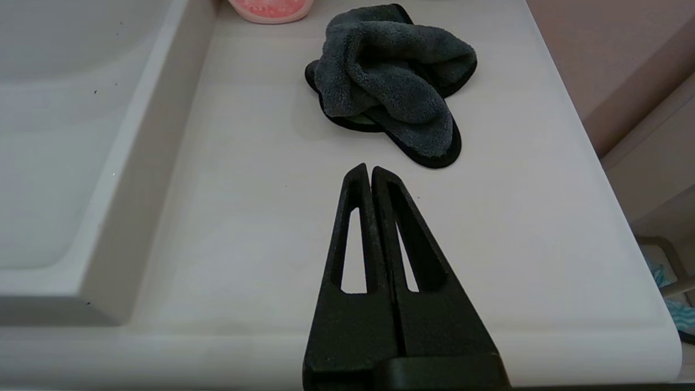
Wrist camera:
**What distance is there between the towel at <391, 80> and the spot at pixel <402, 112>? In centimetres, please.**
Around 2.8 cm, point to point.

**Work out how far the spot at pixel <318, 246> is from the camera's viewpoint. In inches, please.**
The depth is 11.3 in.

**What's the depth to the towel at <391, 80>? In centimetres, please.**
It's roughly 30.6 cm from the lens.

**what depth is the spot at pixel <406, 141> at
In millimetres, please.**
327 mm.

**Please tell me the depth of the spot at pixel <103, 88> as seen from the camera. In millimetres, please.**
Its depth is about 394 mm.

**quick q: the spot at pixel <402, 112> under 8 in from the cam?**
No.

